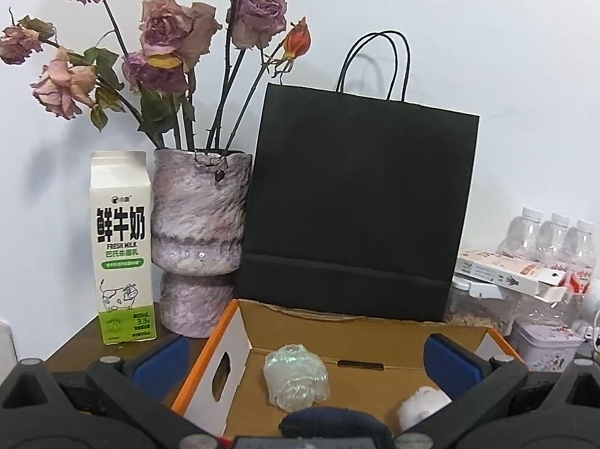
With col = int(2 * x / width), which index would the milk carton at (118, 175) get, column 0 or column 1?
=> column 0
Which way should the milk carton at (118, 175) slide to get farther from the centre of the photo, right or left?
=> left
